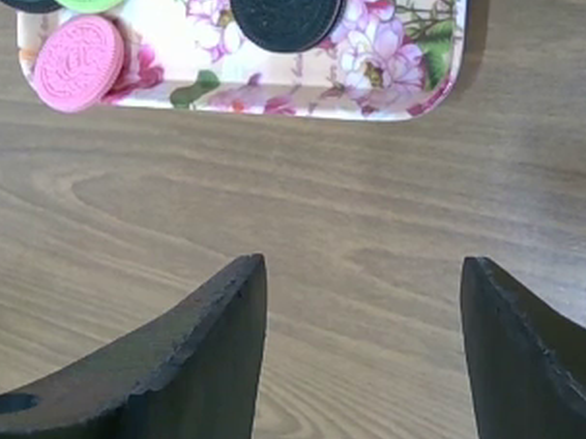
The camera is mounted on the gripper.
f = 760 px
Prompt: Should the pink cookie go left or right if it is to be horizontally centred in this photo?
Response: Right.

Prompt: With the gripper camera view in mind, would the pink cookie be narrower than 0.09 m? True or false?
Response: True.

